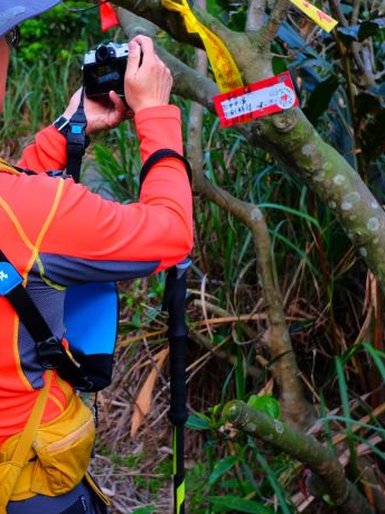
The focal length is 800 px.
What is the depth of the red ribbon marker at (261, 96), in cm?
167.4
